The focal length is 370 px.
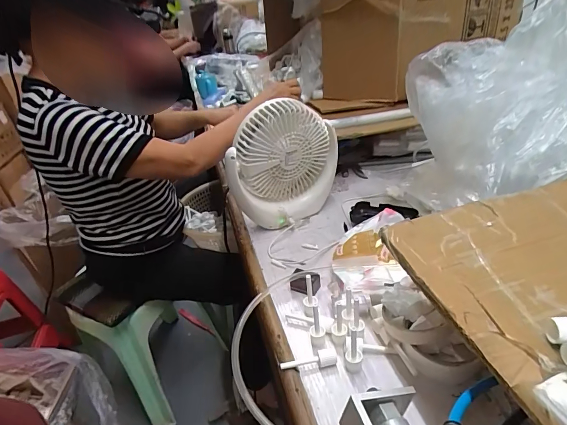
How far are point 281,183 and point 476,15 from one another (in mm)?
542

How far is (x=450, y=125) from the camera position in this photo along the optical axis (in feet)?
1.803

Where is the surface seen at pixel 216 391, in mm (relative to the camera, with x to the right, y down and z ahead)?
(-213, 567, 1176)

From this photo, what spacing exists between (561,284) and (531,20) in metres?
0.360

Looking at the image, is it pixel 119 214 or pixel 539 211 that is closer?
pixel 539 211

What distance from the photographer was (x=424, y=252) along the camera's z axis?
0.374 m

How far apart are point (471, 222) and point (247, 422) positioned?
3.014ft

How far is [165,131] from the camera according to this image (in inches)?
40.84

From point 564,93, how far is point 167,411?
1171 millimetres

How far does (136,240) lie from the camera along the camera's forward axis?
86.9 cm

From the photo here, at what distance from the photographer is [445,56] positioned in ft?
1.693

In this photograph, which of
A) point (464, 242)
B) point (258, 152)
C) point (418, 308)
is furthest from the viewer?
point (258, 152)

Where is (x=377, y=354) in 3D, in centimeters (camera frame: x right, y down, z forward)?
(11.0, 16.7, 43.8)

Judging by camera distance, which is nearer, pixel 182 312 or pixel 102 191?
pixel 102 191

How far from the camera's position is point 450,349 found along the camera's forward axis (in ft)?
1.408

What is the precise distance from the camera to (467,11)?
75.2 centimetres

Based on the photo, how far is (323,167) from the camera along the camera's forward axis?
673 millimetres

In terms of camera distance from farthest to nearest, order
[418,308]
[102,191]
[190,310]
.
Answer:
1. [190,310]
2. [102,191]
3. [418,308]

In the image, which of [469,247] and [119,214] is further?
[119,214]

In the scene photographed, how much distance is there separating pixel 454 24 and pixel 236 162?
54.9 cm

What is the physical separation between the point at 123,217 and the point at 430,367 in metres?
0.707

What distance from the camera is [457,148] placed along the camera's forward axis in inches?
22.52

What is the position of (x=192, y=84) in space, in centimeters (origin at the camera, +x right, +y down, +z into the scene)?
(-41.9, -59.3, 171.9)
